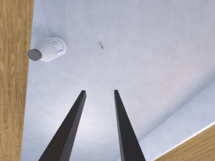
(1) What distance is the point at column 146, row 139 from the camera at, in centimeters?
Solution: Approx. 69.4 centimeters.
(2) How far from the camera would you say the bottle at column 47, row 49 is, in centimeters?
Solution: Approx. 27.1 centimeters.
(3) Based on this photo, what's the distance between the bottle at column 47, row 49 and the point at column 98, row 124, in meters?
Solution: Approx. 0.552 meters.
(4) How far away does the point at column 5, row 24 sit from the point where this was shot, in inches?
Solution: Approx. 36.0 inches.
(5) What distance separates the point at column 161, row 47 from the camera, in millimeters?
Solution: Approx. 387 millimeters.
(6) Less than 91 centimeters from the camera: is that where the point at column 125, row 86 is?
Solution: Yes.
